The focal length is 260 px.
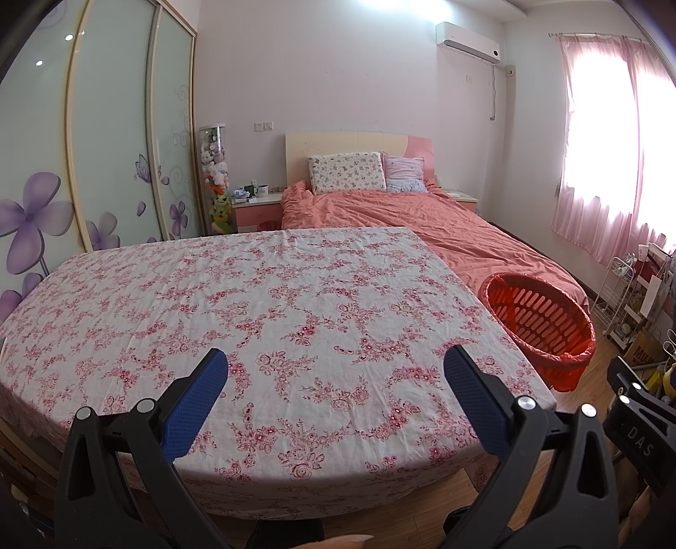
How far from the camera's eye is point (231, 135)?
2.042 meters

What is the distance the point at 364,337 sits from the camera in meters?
0.332

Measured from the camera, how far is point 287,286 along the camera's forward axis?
435 mm

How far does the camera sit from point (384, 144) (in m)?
2.271

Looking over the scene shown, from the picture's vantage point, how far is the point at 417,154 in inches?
92.97

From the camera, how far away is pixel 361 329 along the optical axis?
0.346 m

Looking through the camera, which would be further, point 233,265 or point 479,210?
point 479,210

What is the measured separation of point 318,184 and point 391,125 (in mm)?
1023

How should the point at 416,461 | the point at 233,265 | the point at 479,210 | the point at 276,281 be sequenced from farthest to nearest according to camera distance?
the point at 479,210, the point at 233,265, the point at 276,281, the point at 416,461

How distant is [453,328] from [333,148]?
224.9cm

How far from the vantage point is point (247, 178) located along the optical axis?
227.4 cm

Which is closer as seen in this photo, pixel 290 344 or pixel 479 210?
pixel 290 344

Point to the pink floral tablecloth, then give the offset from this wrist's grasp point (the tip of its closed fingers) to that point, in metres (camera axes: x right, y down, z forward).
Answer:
[271,304], offset (-0.100, 0.010, 0.259)

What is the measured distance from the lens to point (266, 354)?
300mm

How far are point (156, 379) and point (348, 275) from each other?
1.165 ft

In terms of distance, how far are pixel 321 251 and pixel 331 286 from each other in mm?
140

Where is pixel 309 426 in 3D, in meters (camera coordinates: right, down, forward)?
(-0.026, 0.144, 0.219)

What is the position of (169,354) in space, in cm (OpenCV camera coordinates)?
(-22.1, 10.4, 28.2)
